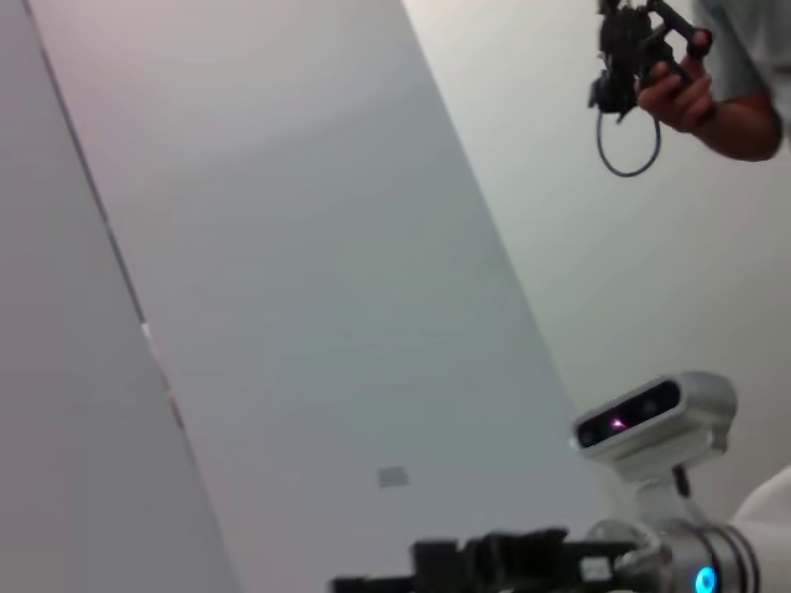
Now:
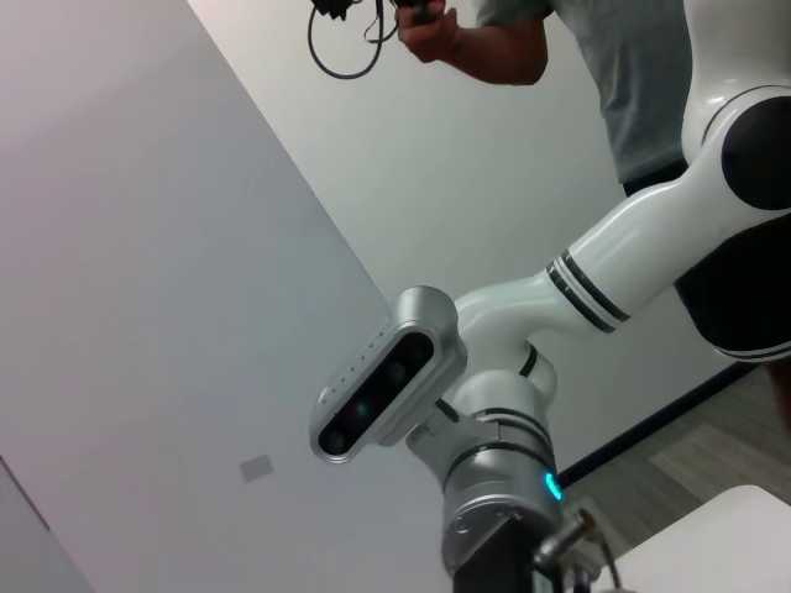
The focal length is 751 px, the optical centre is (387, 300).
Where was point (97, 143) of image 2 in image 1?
[316, 158]
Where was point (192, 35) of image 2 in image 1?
[417, 76]
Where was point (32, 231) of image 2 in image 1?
[247, 224]
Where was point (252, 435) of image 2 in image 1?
[395, 445]
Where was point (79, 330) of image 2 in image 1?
[267, 317]
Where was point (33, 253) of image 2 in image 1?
[244, 243]
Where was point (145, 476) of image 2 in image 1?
[294, 459]
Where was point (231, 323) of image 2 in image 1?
[397, 338]
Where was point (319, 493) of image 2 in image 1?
[445, 515]
